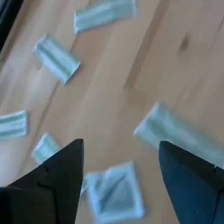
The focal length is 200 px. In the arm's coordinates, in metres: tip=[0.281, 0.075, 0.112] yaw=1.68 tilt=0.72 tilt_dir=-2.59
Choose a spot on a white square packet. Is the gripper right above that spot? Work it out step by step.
White square packet: at (116, 194)
Going straight down, the gripper lands at: (152, 160)
Gap right in the picture ≈ -0.041 m
Gap up in the picture ≈ -0.034 m
Picture right, in the arm's axes = (cos(yaw), sin(yaw)) = (cos(1.68), sin(1.68)) = (-0.109, 0.994)
Picture up, in the arm's axes = (-sin(yaw), cos(yaw)) = (-0.994, -0.109)
Move = gap right × picture right + gap up × picture up = -0.041 × (-0.109, 0.994) + (-0.034) × (-0.994, -0.109) = (0.038, -0.037) m
Goal = tip + move = (0.281, 0.075) + (0.038, -0.037) = (0.319, 0.038) m
Distance to move = √(0.038² + (-0.037)²) = 0.053 m
Lined up (within 0.02 m)? 0.053 ≥ 0.02, so no
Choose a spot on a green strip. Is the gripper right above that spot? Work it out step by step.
Green strip: at (172, 134)
Going straight down, the gripper lands at: (152, 160)
Gap right in the picture ≈ 0.022 m
Gap up in the picture ≈ 0.026 m
Picture right, in the arm's axes = (cos(yaw), sin(yaw)) = (cos(1.68), sin(1.68)) = (-0.109, 0.994)
Picture up, in the arm's axes = (-sin(yaw), cos(yaw)) = (-0.994, -0.109)
Move = gap right × picture right + gap up × picture up = 0.022 × (-0.109, 0.994) + 0.026 × (-0.994, -0.109) = (-0.028, 0.019) m
Goal = tip + move = (0.281, 0.075) + (-0.028, 0.019) = (0.253, 0.094) m
Distance to move = √((-0.028)² + 0.019²) = 0.034 m
Lined up (within 0.02 m)? 0.034 ≥ 0.02, so no
